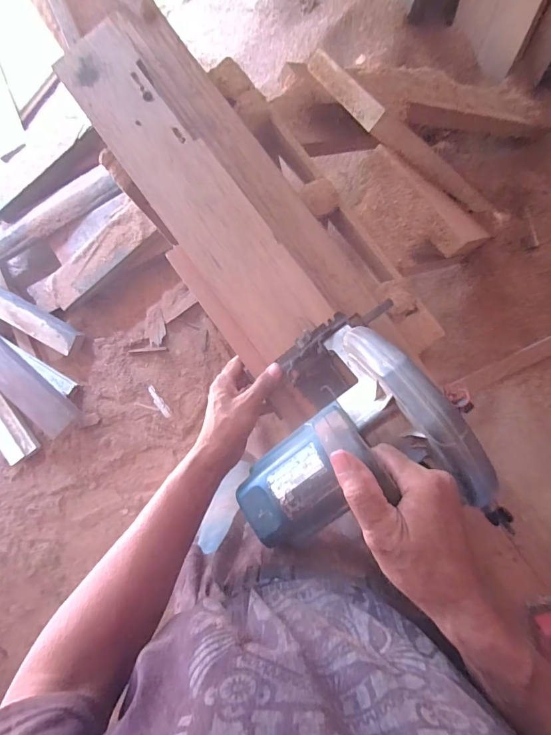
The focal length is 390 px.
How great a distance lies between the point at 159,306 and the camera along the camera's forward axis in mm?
1240

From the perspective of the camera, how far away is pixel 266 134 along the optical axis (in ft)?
1.97

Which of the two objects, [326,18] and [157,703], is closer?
[157,703]

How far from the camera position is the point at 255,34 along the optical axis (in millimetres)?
1169

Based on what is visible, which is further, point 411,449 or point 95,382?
point 95,382

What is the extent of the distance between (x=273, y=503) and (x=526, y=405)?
36.43 inches

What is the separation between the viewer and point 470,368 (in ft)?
3.50

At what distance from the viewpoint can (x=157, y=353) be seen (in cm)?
126.7

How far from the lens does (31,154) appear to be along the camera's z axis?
1201mm

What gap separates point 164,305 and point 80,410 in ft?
1.40

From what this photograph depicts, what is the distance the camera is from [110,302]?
4.020ft

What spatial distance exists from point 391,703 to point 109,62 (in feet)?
2.35

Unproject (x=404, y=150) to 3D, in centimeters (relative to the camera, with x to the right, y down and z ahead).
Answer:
(20.5, -34.4, 62.5)

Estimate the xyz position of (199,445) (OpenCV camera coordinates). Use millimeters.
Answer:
(-80, 83, 419)

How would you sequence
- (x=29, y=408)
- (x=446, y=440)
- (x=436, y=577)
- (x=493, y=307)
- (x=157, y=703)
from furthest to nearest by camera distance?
(x=29, y=408), (x=493, y=307), (x=446, y=440), (x=436, y=577), (x=157, y=703)

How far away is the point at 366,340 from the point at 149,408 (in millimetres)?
1048

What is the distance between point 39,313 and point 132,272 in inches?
12.38

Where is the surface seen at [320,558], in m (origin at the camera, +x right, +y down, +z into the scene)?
(0.046, 0.194, 0.401)

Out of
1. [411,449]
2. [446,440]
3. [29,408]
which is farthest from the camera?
[29,408]

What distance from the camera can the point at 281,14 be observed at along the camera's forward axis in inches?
44.55

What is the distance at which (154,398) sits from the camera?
50.28 inches

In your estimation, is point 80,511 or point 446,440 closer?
point 446,440

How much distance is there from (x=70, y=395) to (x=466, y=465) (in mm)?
1237
